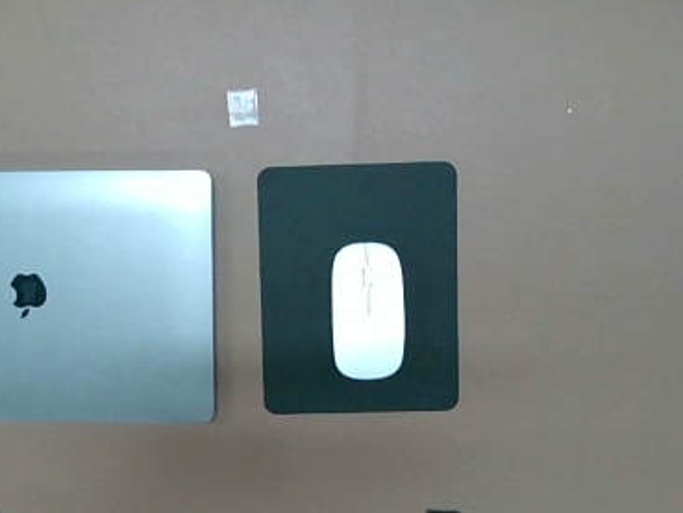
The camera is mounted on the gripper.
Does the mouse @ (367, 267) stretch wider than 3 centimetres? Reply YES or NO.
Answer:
YES
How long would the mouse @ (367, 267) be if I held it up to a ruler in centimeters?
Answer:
~11 centimetres
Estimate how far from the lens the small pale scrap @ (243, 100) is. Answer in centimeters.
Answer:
~59 centimetres
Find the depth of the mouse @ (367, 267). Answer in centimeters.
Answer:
~59 centimetres
